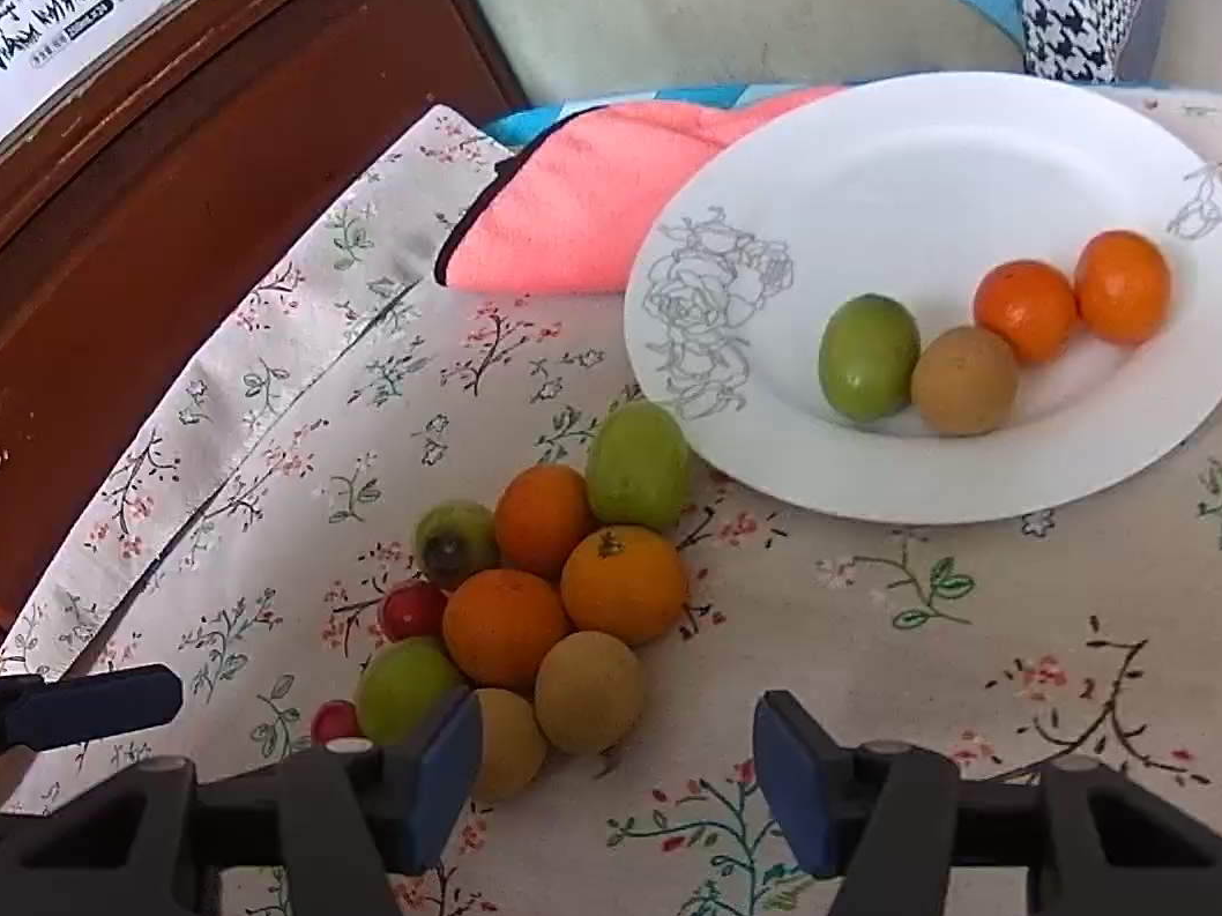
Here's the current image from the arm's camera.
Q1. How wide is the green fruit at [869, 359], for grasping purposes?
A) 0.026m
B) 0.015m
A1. A

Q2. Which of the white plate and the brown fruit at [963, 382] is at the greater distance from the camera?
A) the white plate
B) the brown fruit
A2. A

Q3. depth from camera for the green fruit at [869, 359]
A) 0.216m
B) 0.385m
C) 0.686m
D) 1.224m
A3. A

